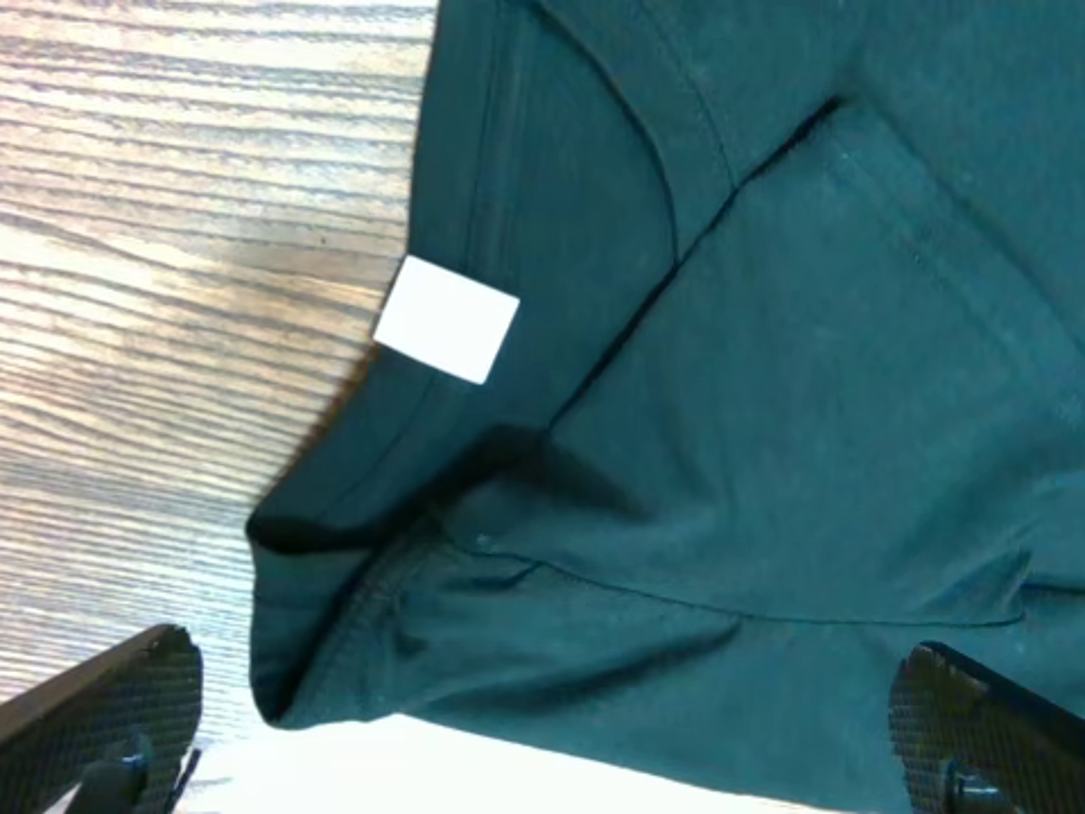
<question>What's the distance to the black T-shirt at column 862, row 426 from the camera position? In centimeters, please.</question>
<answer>The camera is 23.5 cm from the black T-shirt at column 862, row 426.</answer>
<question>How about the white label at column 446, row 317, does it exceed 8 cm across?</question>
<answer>No.</answer>
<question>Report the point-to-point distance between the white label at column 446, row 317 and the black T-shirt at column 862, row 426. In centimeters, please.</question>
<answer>Looks like 13.6 cm.</answer>
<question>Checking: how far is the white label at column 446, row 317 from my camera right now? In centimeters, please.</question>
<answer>I'd say 21.2 cm.</answer>
